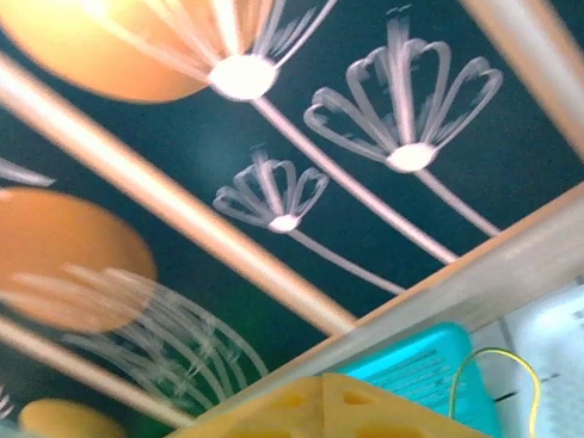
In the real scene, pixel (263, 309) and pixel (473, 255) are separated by 25.8 centimeters, point to point.
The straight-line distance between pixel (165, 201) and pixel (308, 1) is 24.7 centimeters.
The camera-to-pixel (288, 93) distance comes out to 41.9 centimeters.
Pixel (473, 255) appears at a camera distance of 50.6 centimeters.
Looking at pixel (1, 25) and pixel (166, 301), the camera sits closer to pixel (1, 25).
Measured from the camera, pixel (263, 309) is 58.7 centimeters away.
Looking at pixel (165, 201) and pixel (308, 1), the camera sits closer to pixel (308, 1).
